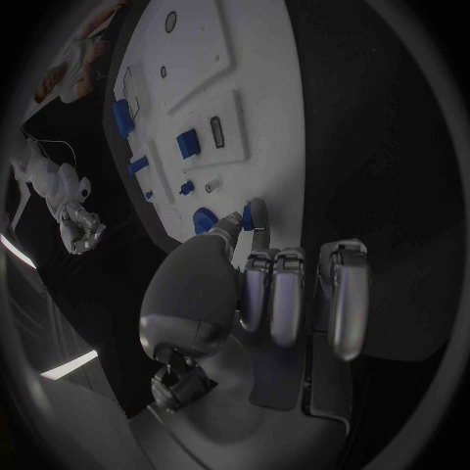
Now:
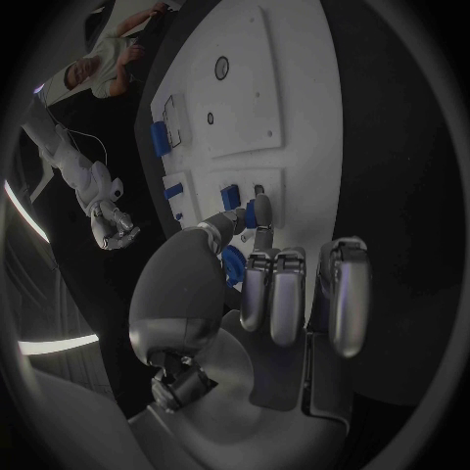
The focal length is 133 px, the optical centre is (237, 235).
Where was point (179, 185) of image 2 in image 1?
[144, 158]
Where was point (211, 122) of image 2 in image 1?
[164, 76]
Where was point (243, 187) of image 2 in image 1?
[199, 128]
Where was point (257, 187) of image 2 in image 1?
[212, 121]
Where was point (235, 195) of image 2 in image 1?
[193, 140]
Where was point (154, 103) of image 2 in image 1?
[116, 86]
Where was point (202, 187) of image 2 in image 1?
[165, 151]
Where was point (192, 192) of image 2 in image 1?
[157, 161]
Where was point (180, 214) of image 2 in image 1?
[150, 192]
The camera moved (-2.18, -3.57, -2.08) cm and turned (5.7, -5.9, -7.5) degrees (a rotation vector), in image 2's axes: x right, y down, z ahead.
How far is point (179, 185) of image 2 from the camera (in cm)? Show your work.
Match in image 1: (144, 158)
Lens distortion: too large to triangulate
Depth ≈ 24.6 cm
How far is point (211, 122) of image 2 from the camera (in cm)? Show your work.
Match in image 1: (164, 76)
Lens distortion: too large to triangulate
Depth ≈ 14.0 cm
